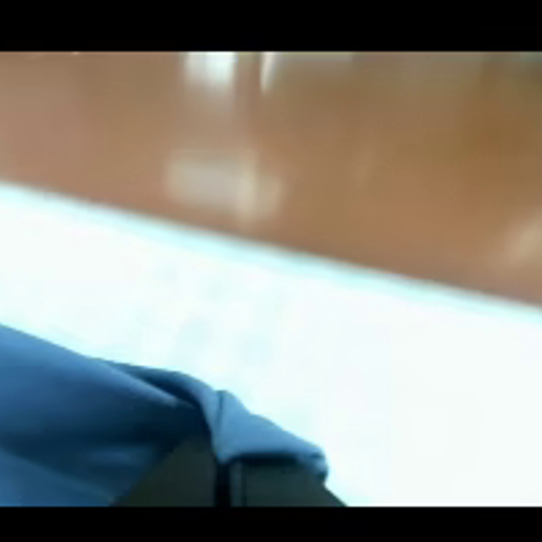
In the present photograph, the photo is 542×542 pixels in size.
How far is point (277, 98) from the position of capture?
2.982ft

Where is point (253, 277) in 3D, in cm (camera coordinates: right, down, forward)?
(-2.2, 0.8, 76.8)

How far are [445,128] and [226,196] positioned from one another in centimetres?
31.1

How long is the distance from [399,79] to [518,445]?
0.54 m

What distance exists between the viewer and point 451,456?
64.1 cm

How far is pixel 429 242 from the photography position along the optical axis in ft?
2.45

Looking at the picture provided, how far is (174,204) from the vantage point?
791 mm

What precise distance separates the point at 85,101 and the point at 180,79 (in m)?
0.14

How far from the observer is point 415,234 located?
75.4 centimetres

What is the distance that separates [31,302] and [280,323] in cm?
29.9

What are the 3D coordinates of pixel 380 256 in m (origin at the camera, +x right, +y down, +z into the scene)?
(0.127, -0.017, 0.737)

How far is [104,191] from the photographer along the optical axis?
805 mm

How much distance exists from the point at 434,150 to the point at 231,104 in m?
0.29

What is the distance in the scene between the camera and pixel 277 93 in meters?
0.92

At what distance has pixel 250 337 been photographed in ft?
2.36

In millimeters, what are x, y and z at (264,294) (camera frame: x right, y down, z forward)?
(-8, 28, 755)

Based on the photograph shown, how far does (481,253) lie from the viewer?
2.410 ft

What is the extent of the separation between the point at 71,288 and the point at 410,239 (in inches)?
16.07
